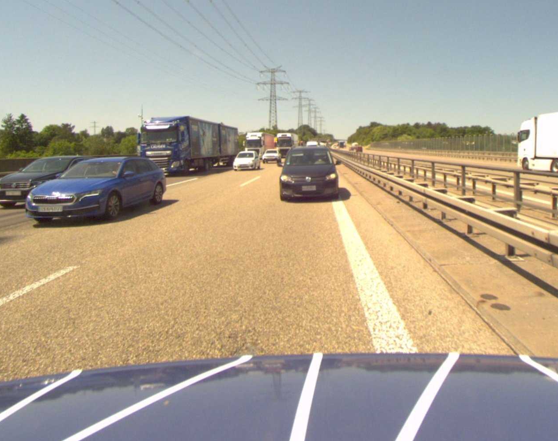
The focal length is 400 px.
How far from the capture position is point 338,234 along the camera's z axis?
306 inches

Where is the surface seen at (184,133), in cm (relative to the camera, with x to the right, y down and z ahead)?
(-584, -550, 2527)

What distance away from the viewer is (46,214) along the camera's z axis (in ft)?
29.7

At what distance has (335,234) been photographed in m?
7.77

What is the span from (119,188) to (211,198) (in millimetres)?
4622

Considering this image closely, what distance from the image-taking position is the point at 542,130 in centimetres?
2522

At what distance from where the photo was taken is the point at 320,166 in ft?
40.4

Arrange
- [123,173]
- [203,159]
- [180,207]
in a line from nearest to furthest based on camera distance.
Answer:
[123,173] → [180,207] → [203,159]

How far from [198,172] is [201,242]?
23.3 meters

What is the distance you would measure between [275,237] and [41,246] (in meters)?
4.32

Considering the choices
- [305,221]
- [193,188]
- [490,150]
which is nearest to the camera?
[305,221]

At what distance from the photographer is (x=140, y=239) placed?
832 centimetres

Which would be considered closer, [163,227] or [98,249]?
[98,249]

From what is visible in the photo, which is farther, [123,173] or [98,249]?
[123,173]

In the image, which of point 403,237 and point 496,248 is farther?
point 403,237

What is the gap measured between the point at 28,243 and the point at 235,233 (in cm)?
392

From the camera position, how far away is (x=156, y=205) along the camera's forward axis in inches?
484

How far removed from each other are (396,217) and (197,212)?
17.8 ft

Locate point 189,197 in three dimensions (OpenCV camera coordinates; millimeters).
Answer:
(-3198, -891, 15087)

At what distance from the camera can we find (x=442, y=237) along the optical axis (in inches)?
267

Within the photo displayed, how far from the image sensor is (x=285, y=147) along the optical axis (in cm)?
6146

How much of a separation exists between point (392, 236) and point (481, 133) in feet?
187

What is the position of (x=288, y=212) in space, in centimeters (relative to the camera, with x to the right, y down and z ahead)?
(29, -25, 1074)
